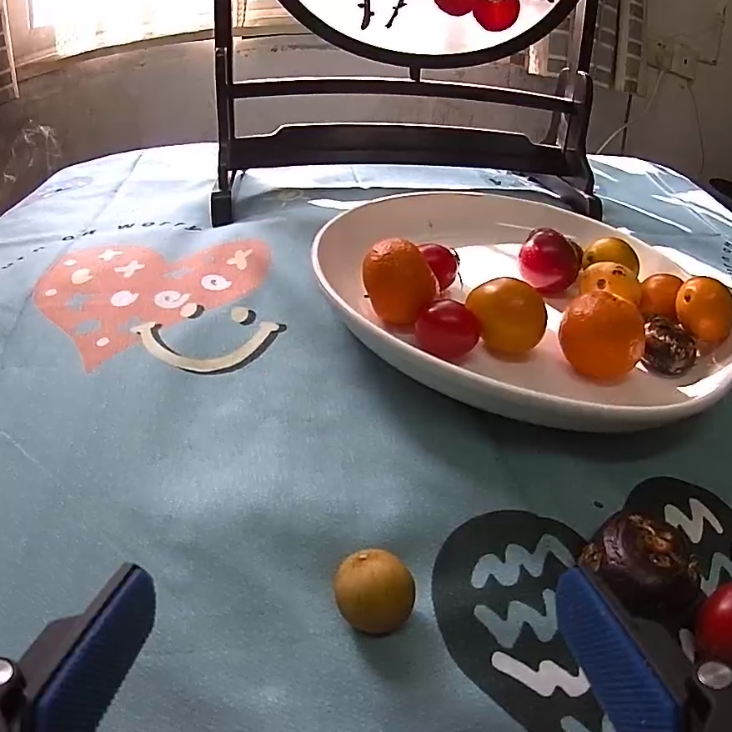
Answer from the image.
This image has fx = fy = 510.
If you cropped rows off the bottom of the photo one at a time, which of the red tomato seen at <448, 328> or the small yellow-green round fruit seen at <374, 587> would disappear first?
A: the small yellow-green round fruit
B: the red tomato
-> A
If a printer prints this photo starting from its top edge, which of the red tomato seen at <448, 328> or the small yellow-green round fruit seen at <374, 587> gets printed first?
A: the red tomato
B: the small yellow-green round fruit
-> A
